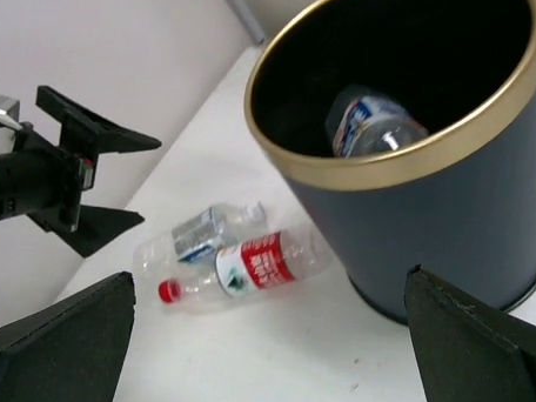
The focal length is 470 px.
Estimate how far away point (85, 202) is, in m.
0.793
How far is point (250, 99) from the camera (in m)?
0.367
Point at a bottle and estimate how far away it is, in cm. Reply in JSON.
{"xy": [292, 254], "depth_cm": 53.6}
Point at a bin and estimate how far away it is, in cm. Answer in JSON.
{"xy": [443, 34], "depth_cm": 40.9}
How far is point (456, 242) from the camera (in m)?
0.340
